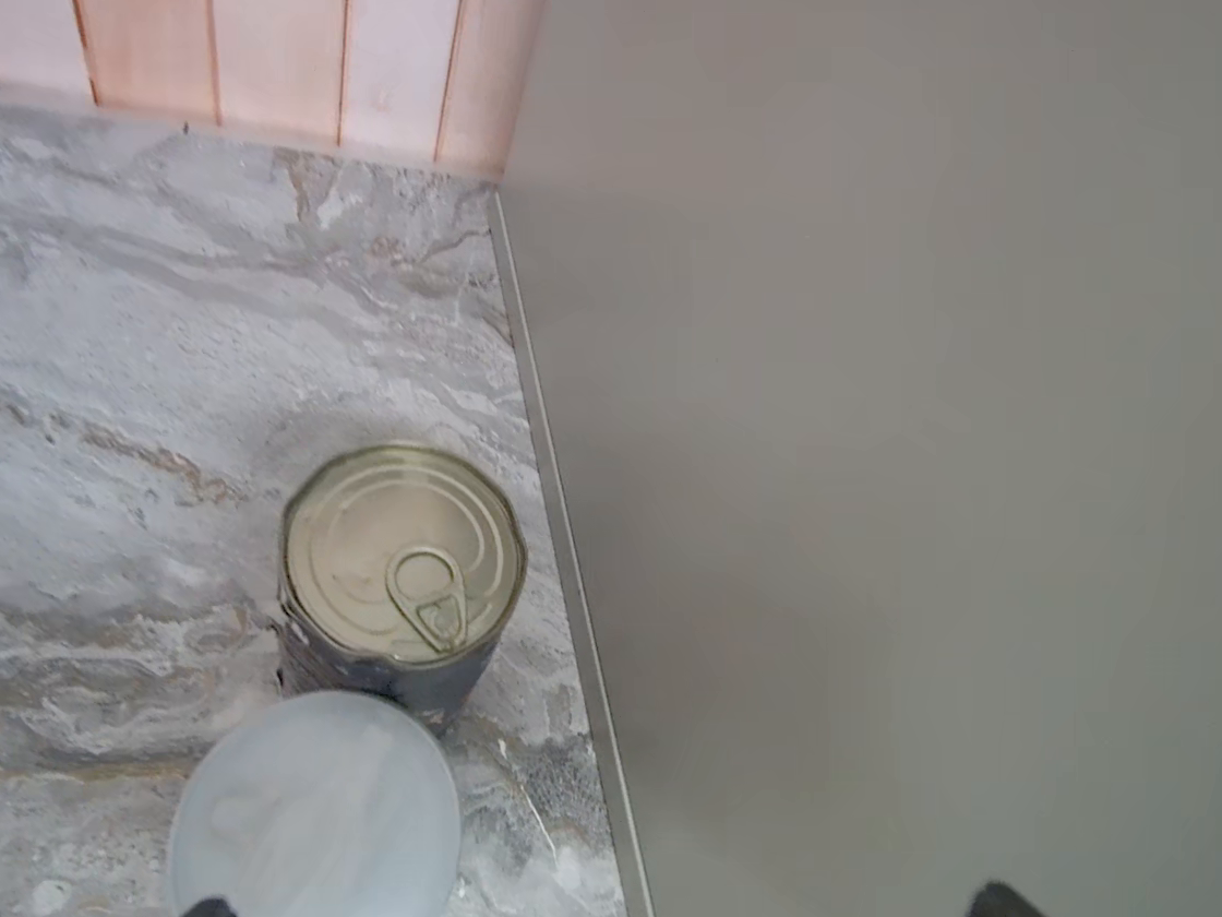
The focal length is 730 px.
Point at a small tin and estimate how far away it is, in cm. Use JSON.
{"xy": [399, 532], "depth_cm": 22.8}
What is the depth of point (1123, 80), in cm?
11.9
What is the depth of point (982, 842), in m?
0.148
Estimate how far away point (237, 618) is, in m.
0.303
